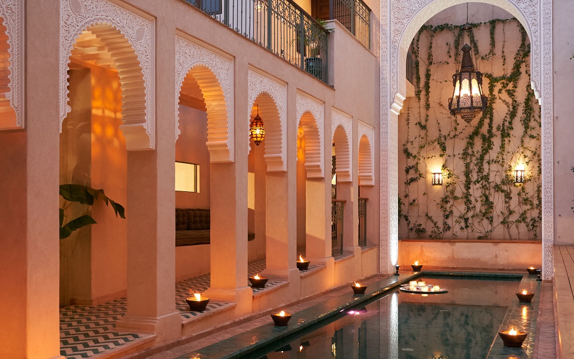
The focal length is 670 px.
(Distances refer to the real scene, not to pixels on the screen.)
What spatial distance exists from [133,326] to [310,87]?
5813 millimetres

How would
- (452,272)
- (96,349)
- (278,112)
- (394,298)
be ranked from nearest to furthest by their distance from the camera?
(96,349), (278,112), (394,298), (452,272)

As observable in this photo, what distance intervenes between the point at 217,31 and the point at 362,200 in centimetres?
781

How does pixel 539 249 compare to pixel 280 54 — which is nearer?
pixel 280 54

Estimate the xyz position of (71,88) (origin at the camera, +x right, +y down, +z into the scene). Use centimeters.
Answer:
(-290, -123, 895)

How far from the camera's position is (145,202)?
22.4ft

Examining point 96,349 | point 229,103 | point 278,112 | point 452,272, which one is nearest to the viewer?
point 96,349

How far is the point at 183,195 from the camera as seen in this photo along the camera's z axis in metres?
13.0

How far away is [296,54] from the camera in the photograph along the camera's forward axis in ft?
40.8

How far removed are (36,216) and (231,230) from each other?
3687 mm

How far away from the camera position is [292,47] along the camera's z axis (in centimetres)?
1105

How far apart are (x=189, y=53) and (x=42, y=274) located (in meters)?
3.34

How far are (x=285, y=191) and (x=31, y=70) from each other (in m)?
5.80

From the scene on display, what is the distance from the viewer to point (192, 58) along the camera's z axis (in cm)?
760

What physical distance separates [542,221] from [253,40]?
7532 mm

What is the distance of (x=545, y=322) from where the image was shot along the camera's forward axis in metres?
8.70

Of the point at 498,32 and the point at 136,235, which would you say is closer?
the point at 136,235

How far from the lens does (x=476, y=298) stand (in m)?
12.2

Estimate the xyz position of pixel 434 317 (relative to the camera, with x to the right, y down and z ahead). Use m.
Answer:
(2.18, 2.05, 10.07)

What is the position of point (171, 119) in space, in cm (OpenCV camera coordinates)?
(-123, -64, 708)

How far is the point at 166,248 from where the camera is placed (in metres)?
6.95

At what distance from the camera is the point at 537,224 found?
17.1m

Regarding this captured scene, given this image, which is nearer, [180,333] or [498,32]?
[180,333]
